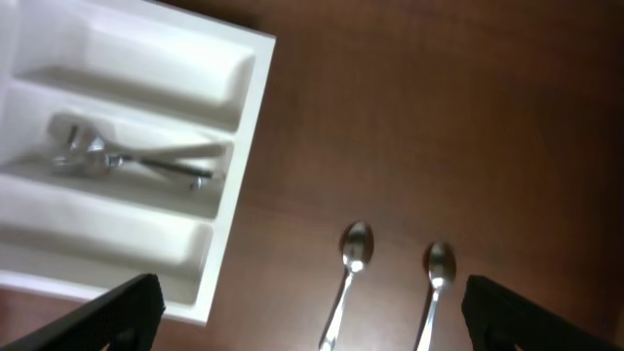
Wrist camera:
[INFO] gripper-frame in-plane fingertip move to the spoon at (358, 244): right 64 mm, then down 191 mm
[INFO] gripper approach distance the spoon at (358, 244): 276 mm
